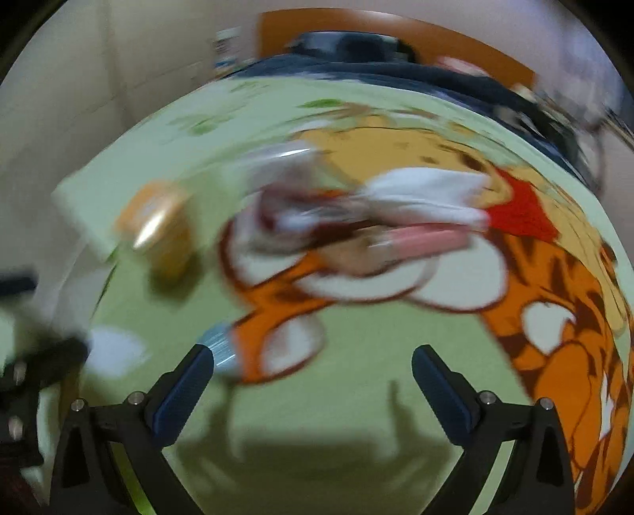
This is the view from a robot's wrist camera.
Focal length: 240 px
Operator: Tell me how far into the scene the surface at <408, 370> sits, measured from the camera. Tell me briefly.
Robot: The depth of the surface at <408, 370> is 0.152 m.
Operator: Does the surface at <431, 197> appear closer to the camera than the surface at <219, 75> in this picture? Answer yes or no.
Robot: Yes
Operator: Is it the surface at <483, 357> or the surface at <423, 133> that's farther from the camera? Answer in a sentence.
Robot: Seen from the camera, of the surface at <483, 357> and the surface at <423, 133> the further one is the surface at <423, 133>.
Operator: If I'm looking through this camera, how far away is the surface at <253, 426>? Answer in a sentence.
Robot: Relative to the camera, the surface at <253, 426> sits at a depth of 0.131 m.
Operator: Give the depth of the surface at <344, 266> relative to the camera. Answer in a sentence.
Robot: From where the picture was taken, the surface at <344, 266> is about 0.203 m away.
